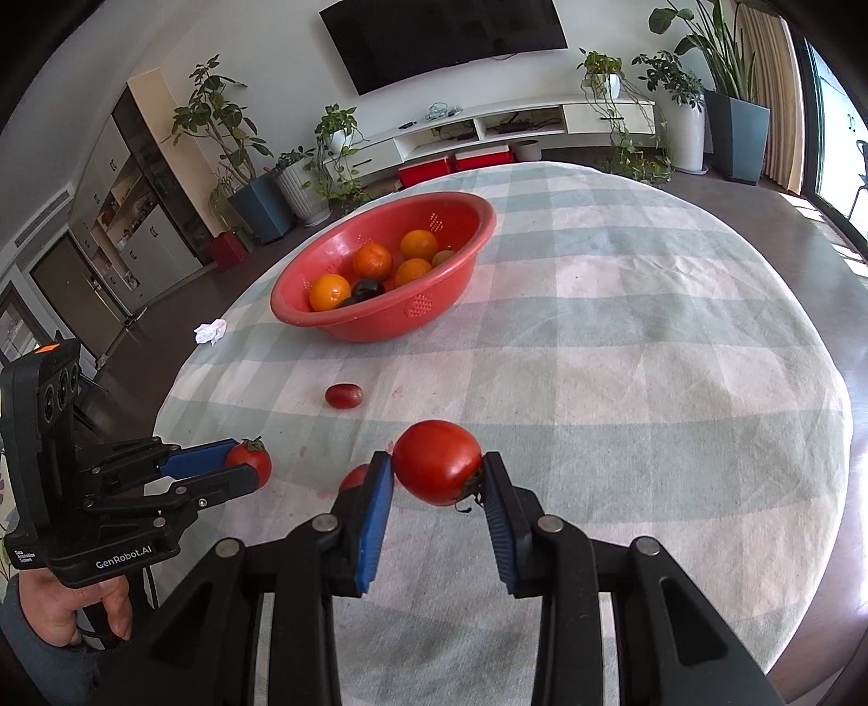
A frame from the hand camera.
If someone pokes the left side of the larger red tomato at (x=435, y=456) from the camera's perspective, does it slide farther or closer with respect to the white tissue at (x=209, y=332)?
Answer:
farther
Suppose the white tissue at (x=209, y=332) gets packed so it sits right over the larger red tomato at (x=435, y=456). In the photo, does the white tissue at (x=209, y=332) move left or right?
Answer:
right
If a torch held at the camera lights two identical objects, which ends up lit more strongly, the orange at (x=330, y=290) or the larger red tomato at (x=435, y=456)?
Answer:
the larger red tomato
